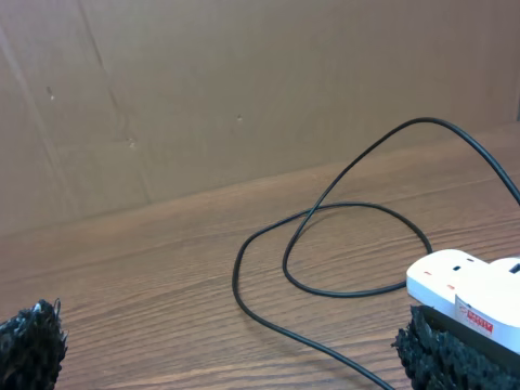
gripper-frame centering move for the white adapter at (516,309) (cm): 17.9 to the right and 9.1 down
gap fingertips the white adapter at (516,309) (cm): 22.6
